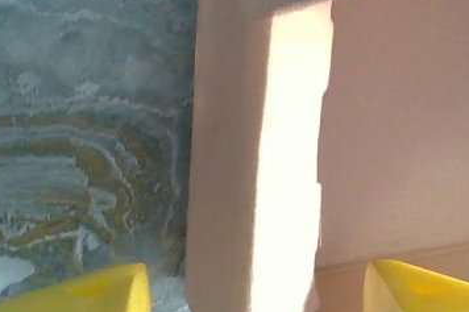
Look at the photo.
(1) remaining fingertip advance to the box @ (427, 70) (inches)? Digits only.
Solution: 3.8
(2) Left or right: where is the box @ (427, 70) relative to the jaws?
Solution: right
